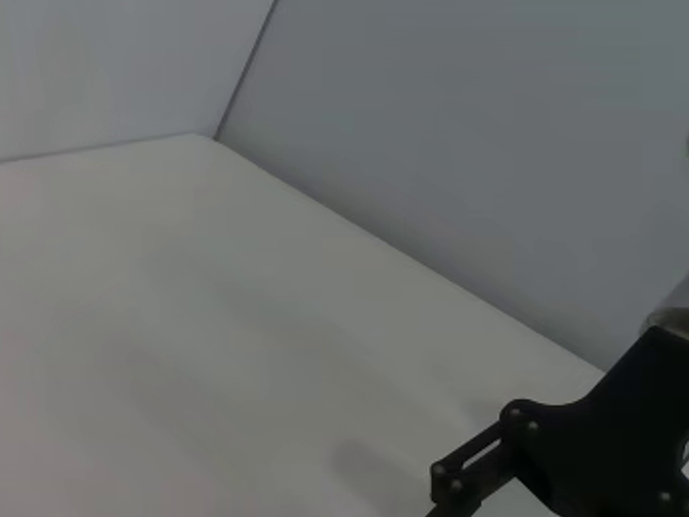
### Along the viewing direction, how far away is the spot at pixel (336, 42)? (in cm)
104.9

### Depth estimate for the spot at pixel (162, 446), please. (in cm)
56.6

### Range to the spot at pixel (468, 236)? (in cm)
103.9

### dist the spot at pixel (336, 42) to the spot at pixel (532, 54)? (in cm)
16.8

